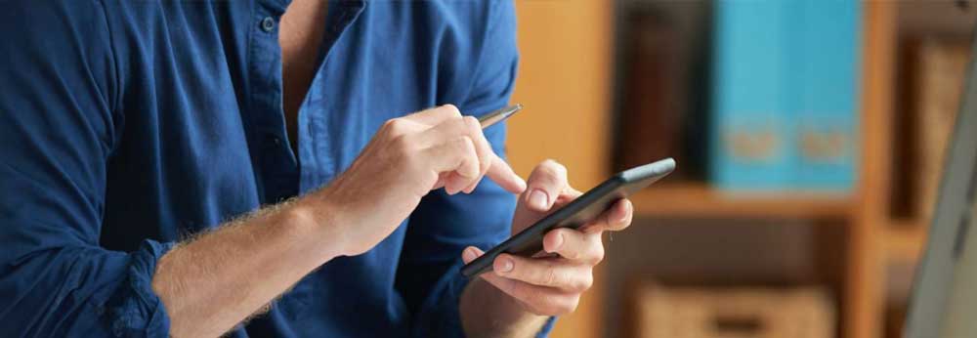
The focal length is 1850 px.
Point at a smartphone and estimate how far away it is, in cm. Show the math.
Location: (574, 213)
Edge pixels: (461, 274), (674, 160)
Apparent size = √((674 - 461)² + (274 - 160)²) = 242 px
Actual size ≈ 15.0 cm
Depth = focal length · actual size / apparent size = 1850 · 15.0 / 242 = 114.7 cm
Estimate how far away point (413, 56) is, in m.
1.372
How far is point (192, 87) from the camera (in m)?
1.247
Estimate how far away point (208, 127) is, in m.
1.252
